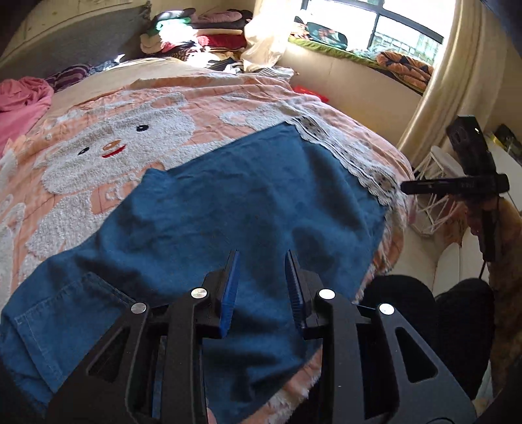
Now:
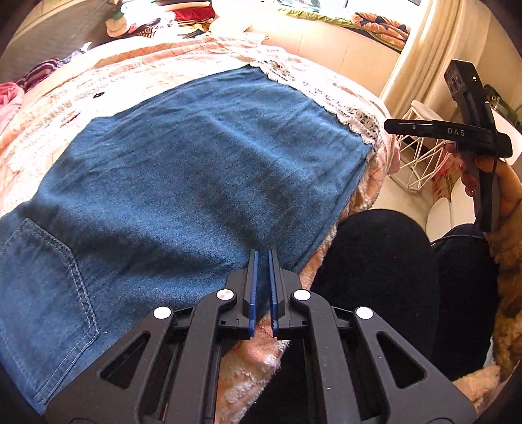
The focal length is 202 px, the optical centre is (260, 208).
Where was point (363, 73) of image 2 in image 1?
[386, 115]
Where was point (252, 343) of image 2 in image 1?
[296, 381]
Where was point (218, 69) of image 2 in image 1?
[263, 122]
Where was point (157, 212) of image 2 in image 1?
hidden
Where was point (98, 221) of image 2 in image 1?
[180, 290]
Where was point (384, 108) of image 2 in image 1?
[408, 167]
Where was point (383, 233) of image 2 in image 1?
[399, 299]
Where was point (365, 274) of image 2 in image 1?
hidden
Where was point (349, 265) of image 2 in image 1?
hidden
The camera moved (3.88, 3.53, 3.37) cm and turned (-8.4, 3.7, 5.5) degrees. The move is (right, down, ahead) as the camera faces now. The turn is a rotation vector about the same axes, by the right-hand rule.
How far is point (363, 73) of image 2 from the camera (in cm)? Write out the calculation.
Match in image 1: (386, 115)
Lens distortion: too large to triangulate
Depth by eye ≈ 111.2 cm
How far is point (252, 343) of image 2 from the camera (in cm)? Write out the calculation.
Match in image 1: (296, 381)
Lens distortion: too large to triangulate
Depth by eye ≈ 10.4 cm
